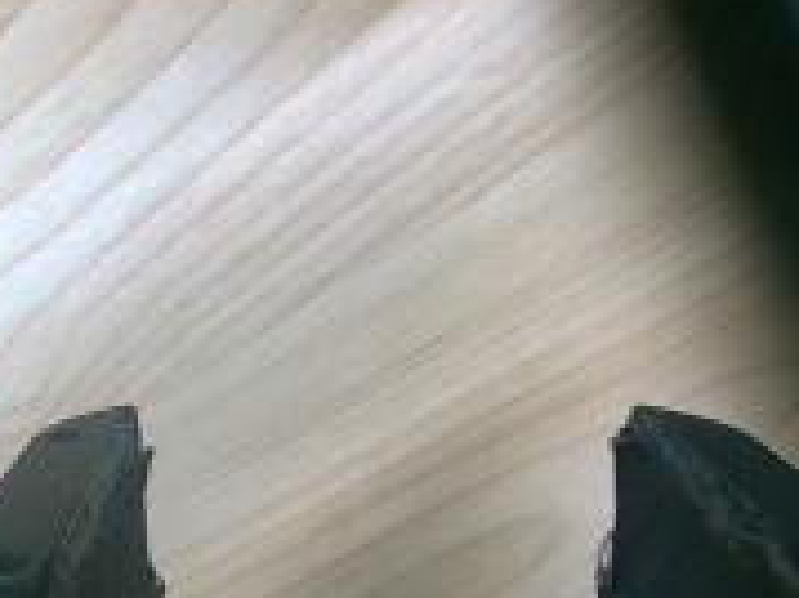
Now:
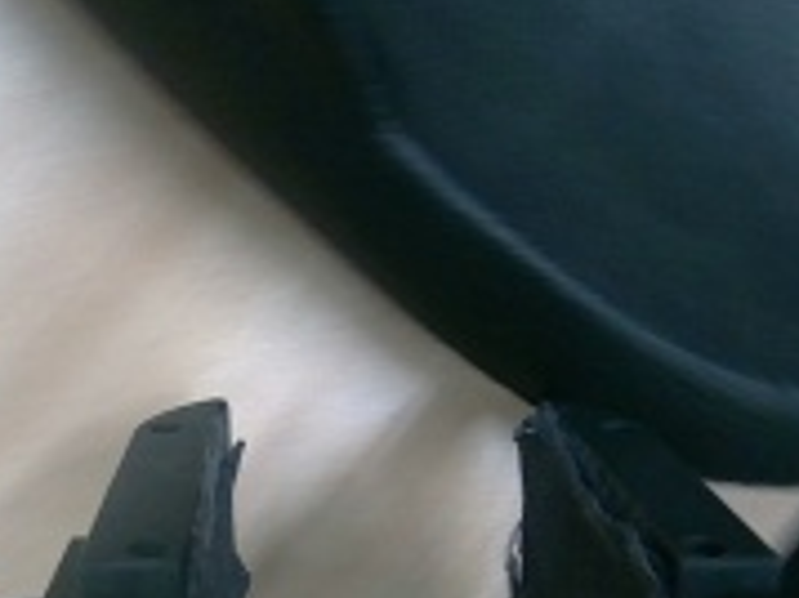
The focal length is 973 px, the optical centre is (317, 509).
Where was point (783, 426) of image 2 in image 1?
moved
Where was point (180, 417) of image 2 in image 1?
on the gripper
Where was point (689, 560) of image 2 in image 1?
on the gripper
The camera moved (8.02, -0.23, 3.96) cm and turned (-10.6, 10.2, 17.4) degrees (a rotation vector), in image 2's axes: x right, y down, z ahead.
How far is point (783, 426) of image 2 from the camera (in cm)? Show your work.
In image 1: it moved, so can't triangulate
Depth by eye ~ 10.4 cm
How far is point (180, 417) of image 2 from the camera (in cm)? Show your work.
In image 1: it moves with the camera, so can't triangulate
Depth by eye ~ 11.2 cm
